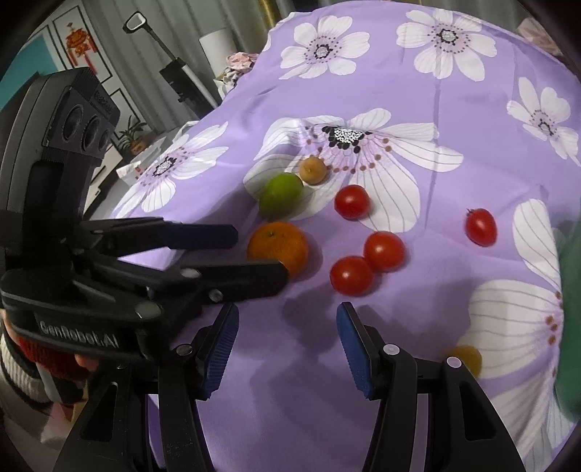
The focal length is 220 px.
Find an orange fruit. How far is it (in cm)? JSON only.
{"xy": [281, 241], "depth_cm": 14.2}
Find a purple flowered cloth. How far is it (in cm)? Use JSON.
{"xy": [436, 110], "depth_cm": 24.3}
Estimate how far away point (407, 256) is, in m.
0.15
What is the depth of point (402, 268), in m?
0.14
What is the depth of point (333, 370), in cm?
11.9
